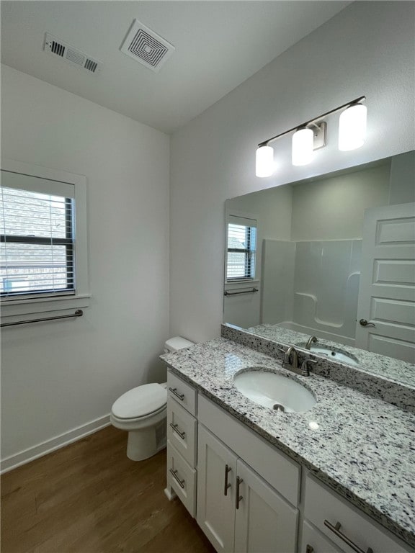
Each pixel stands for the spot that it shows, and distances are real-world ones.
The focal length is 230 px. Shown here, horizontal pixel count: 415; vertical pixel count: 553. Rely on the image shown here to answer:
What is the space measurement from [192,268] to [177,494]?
150 centimetres

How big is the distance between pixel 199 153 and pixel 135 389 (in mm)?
1987

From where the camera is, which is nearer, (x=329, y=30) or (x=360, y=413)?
(x=360, y=413)

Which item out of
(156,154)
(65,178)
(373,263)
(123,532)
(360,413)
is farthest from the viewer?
(156,154)

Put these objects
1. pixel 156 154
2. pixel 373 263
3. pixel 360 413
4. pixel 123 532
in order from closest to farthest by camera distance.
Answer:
pixel 360 413, pixel 373 263, pixel 123 532, pixel 156 154

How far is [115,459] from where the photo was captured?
1.67 metres

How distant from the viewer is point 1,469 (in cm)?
154

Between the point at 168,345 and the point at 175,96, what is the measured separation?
78.1 inches

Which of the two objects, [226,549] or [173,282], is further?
[173,282]

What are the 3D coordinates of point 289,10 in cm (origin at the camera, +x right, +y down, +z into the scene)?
(39, -126, 108)

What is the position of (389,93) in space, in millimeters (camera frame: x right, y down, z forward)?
(763, -769, 954)

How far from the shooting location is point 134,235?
6.66ft

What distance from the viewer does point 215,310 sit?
1.82 meters

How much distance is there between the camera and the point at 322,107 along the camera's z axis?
1154 millimetres

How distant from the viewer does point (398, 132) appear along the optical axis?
941 mm

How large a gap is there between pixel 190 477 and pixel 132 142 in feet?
7.87

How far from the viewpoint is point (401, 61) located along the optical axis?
3.01 feet

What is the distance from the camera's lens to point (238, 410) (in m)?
0.89

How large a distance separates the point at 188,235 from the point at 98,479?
1.89 meters

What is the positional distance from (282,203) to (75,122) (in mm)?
1635

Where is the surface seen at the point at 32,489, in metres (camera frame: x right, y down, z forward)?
(-1.12, 1.36, 1.45)

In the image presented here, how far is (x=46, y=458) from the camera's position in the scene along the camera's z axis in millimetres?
1677

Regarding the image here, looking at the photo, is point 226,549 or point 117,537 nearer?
point 226,549
